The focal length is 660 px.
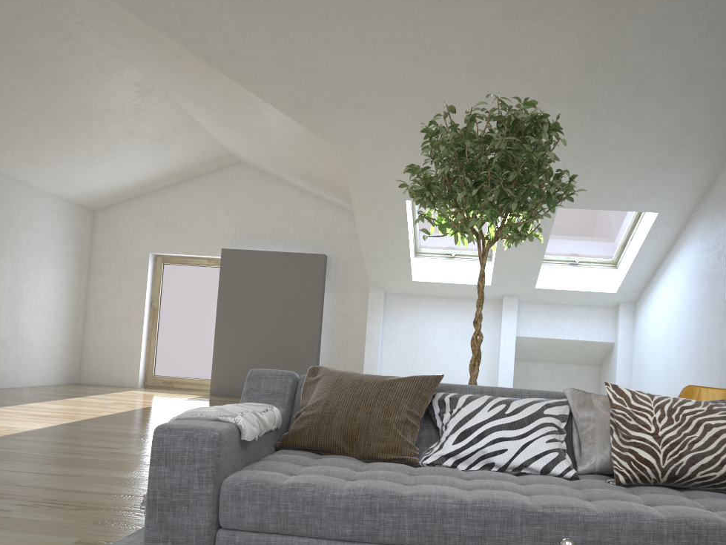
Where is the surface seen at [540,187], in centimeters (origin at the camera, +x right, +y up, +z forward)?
(80, 38, 295)

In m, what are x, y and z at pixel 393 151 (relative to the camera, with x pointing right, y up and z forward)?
(0.30, 1.18, 6.58)

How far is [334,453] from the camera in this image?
2.33 metres

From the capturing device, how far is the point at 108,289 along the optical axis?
425 inches

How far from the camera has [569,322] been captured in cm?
888

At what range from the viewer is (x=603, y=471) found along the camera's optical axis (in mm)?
2203

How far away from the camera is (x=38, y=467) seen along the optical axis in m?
3.83

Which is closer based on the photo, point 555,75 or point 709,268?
point 555,75

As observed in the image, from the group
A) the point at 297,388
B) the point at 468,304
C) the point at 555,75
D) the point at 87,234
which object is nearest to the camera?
the point at 297,388

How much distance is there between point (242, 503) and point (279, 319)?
824cm

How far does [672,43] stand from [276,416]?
172 inches

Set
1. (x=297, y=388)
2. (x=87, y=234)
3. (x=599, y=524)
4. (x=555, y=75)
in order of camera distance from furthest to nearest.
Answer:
(x=87, y=234), (x=555, y=75), (x=297, y=388), (x=599, y=524)

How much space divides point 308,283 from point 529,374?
3.59m

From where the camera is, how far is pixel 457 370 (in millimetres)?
9014

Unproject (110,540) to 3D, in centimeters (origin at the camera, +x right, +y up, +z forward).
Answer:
(-97, -103, 251)

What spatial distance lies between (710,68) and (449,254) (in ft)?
13.9

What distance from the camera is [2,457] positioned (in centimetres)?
406

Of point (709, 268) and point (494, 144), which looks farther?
point (709, 268)

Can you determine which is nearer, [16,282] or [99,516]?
[99,516]

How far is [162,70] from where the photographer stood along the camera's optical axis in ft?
23.0

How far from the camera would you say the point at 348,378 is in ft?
8.18

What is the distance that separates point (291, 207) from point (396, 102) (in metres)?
4.80

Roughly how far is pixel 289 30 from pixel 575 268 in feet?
16.3
